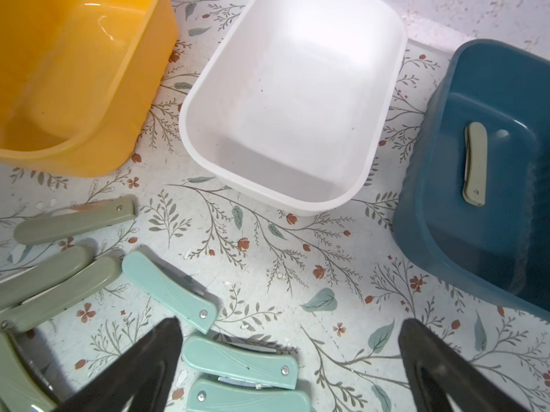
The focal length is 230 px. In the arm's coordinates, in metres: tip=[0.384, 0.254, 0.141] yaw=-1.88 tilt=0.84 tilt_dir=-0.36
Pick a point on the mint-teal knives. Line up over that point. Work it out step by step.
Mint-teal knives: pixel (240, 362)
Spot straight below the gripper: (284, 314)
Error right in the image ≈ -0.036 m
Error up in the image ≈ -0.035 m
Image right, in the arm's axes = (cos(yaw), sin(yaw)) = (cos(-1.88), sin(-1.88)) = (-0.304, -0.953)
Image up, in the arm's axes = (-sin(yaw), cos(yaw)) = (0.953, -0.304)
Move = error right · image right + error up · image up = -0.036 · (-0.304, -0.953) + (-0.035) · (0.953, -0.304) = (-0.022, 0.045) m
Target = tip + move = (0.384, 0.254) + (-0.022, 0.045) = (0.362, 0.299) m
Distance to move = √((-0.022)² + 0.045²) = 0.050 m
Lined up to begin with (within 0.02 m)? 0.050 ≥ 0.02, so no
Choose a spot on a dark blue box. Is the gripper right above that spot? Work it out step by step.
Dark blue box: pixel (413, 214)
Spot straight below the gripper: (284, 314)
Error right in the image ≈ 0.099 m
Error up in the image ≈ 0.072 m
Image right, in the arm's axes = (cos(yaw), sin(yaw)) = (cos(-1.88), sin(-1.88)) = (-0.304, -0.953)
Image up, in the arm's axes = (-sin(yaw), cos(yaw)) = (0.953, -0.304)
Move = error right · image right + error up · image up = 0.099 · (-0.304, -0.953) + 0.072 · (0.953, -0.304) = (0.039, -0.116) m
Target = tip + move = (0.384, 0.254) + (0.039, -0.116) = (0.423, 0.138) m
Distance to move = √(0.039² + (-0.116)²) = 0.122 m
Lined up (within 0.02 m)? 0.122 ≥ 0.02, so no
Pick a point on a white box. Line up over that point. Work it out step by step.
White box: pixel (192, 117)
Spot straight below the gripper: (284, 314)
Error right in the image ≈ -0.084 m
Error up in the image ≈ 0.148 m
Image right, in the arm's axes = (cos(yaw), sin(yaw)) = (cos(-1.88), sin(-1.88)) = (-0.304, -0.953)
Image up, in the arm's axes = (-sin(yaw), cos(yaw)) = (0.953, -0.304)
Move = error right · image right + error up · image up = -0.084 · (-0.304, -0.953) + 0.148 · (0.953, -0.304) = (0.167, 0.035) m
Target = tip + move = (0.384, 0.254) + (0.167, 0.035) = (0.551, 0.289) m
Distance to move = √(0.167² + 0.035²) = 0.171 m
Lined up to begin with (within 0.02 m)? 0.171 ≥ 0.02, so no
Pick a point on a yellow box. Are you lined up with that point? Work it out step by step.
Yellow box: pixel (70, 149)
Spot straight below the gripper: (284, 314)
Error right in the image ≈ -0.171 m
Error up in the image ≈ 0.112 m
Image right, in the arm's axes = (cos(yaw), sin(yaw)) = (cos(-1.88), sin(-1.88)) = (-0.304, -0.953)
Image up, in the arm's axes = (-sin(yaw), cos(yaw)) = (0.953, -0.304)
Move = error right · image right + error up · image up = -0.171 · (-0.304, -0.953) + 0.112 · (0.953, -0.304) = (0.159, 0.129) m
Target = tip + move = (0.384, 0.254) + (0.159, 0.129) = (0.543, 0.383) m
Distance to move = √(0.159² + 0.129²) = 0.205 m
Lined up (within 0.02 m)? 0.205 ≥ 0.02, so no
